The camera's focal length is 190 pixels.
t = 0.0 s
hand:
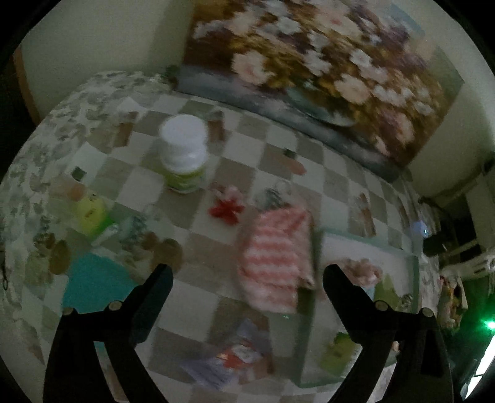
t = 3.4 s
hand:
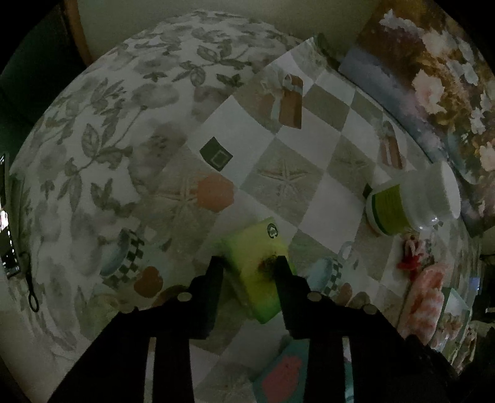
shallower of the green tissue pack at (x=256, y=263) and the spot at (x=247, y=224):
the green tissue pack at (x=256, y=263)
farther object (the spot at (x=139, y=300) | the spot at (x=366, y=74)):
the spot at (x=366, y=74)
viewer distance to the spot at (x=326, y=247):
0.164 metres
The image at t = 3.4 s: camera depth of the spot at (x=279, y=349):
0.138 metres
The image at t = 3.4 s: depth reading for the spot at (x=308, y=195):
0.171 metres
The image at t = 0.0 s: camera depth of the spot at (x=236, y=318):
0.211 metres
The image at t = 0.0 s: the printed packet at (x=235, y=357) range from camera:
0.175 metres
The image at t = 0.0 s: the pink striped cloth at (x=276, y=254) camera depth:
0.225 metres
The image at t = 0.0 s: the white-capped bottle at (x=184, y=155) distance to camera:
0.188 metres
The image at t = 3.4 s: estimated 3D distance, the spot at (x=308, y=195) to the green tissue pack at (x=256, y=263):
0.086 metres
